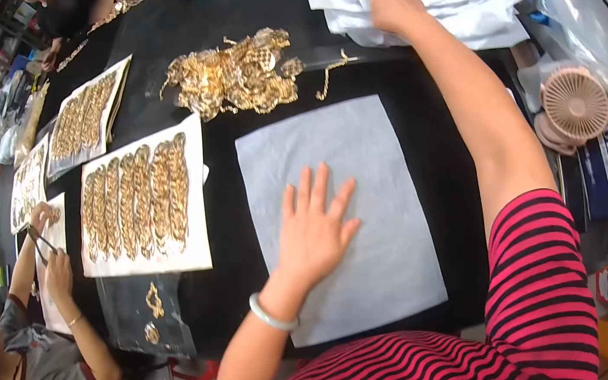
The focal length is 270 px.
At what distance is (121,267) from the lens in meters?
0.445

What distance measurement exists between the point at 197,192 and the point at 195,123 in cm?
13.4

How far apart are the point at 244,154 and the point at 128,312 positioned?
40.9 cm

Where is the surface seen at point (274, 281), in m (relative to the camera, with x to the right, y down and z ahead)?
(-0.041, 0.122, 0.343)

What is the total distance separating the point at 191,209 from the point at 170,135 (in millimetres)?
167

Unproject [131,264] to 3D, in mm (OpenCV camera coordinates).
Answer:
(-352, 139, 439)

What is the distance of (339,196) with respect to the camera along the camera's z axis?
37.9 centimetres

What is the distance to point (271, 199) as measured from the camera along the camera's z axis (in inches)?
16.06

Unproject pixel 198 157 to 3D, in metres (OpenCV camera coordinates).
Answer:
(-0.184, -0.060, 0.436)

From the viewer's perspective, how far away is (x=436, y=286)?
34.1cm

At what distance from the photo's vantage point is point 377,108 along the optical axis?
16.04 inches

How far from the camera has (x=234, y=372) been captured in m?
0.287

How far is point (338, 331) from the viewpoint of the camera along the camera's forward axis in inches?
13.71

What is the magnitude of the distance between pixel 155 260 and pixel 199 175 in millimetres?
183

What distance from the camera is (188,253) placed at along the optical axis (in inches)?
16.37

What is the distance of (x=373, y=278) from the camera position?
361 mm

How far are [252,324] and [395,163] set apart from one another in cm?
31.3

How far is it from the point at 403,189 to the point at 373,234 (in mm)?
83
